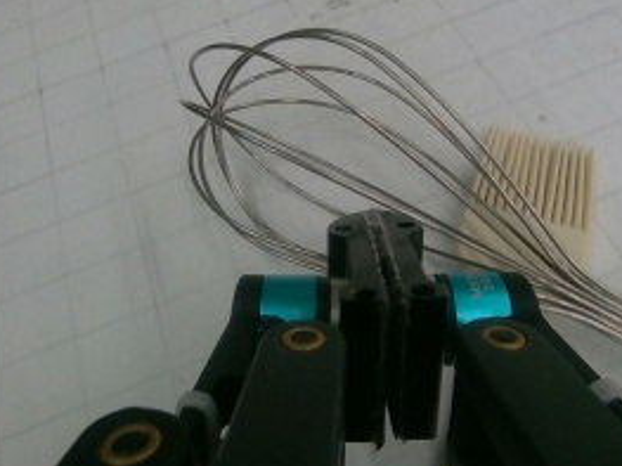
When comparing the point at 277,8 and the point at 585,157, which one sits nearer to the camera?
the point at 585,157

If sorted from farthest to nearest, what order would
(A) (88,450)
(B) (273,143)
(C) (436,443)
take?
1. (B) (273,143)
2. (C) (436,443)
3. (A) (88,450)

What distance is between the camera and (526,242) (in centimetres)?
12.7

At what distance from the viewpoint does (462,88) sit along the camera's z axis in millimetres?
160

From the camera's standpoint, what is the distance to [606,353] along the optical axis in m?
0.12

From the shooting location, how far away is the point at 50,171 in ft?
0.55

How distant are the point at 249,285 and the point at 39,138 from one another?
0.13m

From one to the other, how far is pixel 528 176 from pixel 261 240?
76 mm

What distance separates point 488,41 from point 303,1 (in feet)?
0.22

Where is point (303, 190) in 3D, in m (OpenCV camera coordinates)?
(-0.002, -0.013, 0.151)

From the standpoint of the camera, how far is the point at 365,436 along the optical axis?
80mm

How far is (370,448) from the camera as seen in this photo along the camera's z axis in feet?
0.39

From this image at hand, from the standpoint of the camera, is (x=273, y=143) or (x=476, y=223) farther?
(x=273, y=143)

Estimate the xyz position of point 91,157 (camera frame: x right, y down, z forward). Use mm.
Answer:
(-72, -25, 169)

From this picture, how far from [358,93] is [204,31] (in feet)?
0.21

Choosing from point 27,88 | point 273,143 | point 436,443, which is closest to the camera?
point 436,443

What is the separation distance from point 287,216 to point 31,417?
85 millimetres

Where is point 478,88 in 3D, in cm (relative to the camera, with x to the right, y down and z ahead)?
(5.2, -4.5, 15.9)

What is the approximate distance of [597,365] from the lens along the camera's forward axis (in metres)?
0.12

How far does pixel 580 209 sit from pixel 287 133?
0.09 metres

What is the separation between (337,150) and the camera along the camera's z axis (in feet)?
0.51

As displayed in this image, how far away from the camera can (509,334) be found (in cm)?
7.2

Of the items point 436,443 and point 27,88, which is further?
point 27,88
